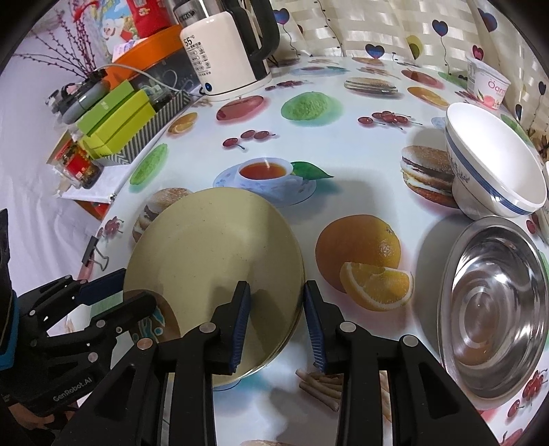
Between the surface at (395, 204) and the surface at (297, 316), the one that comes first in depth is the surface at (297, 316).
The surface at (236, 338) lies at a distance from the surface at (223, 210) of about 9.7 cm.
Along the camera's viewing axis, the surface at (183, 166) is 26.0 cm out.
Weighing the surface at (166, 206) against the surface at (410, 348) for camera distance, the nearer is the surface at (410, 348).
